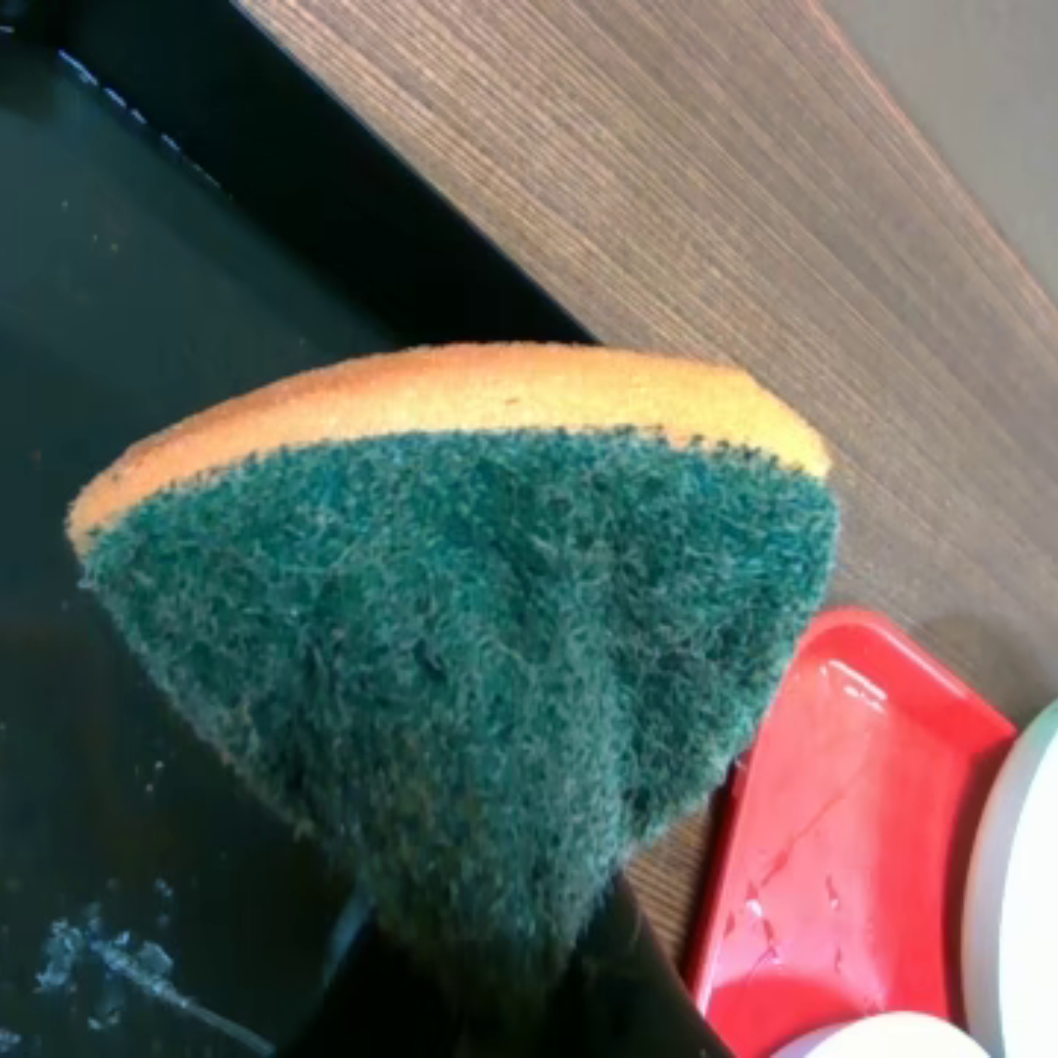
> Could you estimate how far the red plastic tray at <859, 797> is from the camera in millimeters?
Approximately 308 millimeters.
